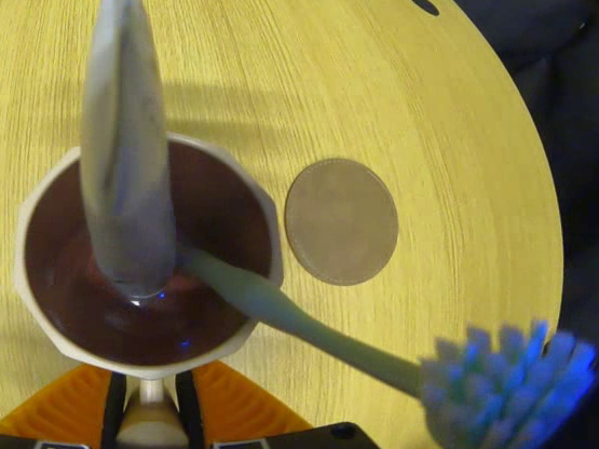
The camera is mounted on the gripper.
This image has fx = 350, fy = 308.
(1) Report the depth value at the surface at (89,436).
Solution: Roughly 6.5 cm from the viewpoint.
(2) Report the depth value at the surface at (411,182).
Solution: Roughly 33.8 cm from the viewpoint.
(3) Report the depth value at the surface at (336,57).
Solution: Roughly 32.4 cm from the viewpoint.
(4) Report the depth value at the surface at (267,56).
Solution: Roughly 28.6 cm from the viewpoint.
(5) Report the depth value at the surface at (71,417).
Solution: Roughly 7.0 cm from the viewpoint.
